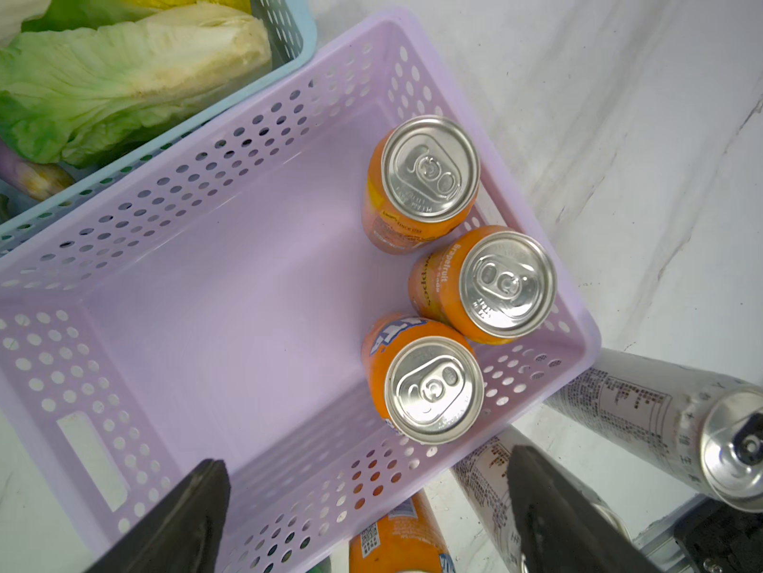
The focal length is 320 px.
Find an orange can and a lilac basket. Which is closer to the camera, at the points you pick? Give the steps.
Orange can: pixel (424, 165), depth ≈ 17.3 cm
Lilac basket: pixel (170, 327), depth ≈ 27.1 cm
Comparison: 17.3 < 27.1
Closer: orange can
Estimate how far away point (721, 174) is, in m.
0.290
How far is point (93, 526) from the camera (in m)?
0.197
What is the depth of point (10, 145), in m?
0.193
